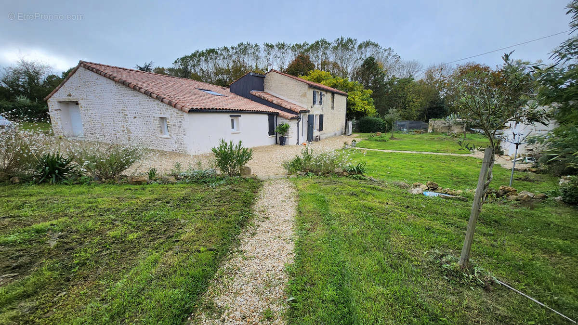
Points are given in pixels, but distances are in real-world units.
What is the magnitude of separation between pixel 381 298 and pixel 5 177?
333 inches

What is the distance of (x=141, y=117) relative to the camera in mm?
11953

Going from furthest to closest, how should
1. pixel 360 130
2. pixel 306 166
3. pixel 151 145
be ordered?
pixel 360 130
pixel 151 145
pixel 306 166

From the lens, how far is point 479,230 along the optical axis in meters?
3.67

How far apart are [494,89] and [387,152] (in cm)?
1237

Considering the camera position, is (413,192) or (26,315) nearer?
(26,315)

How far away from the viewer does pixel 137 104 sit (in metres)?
11.9

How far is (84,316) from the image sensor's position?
77.9 inches

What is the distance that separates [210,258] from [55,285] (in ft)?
5.08

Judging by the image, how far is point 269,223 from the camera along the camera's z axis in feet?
13.6

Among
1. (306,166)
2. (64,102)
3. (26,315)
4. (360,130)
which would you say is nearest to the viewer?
(26,315)

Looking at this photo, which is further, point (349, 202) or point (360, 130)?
point (360, 130)

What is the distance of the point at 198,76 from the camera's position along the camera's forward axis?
1307 inches

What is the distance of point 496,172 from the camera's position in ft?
30.5

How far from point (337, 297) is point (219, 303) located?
49.3 inches

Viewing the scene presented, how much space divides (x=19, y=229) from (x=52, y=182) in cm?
312

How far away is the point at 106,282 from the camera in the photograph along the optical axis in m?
2.39

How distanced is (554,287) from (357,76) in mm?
34358

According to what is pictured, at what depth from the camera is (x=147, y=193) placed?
5.29 metres

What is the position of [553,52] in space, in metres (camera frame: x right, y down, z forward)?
(3.74, -1.56, 3.09)

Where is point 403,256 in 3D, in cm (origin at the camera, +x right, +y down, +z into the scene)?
(155, 127, 295)

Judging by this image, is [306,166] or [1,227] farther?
[306,166]

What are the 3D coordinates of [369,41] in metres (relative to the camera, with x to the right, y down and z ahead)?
(12.30, -18.61, 33.53)
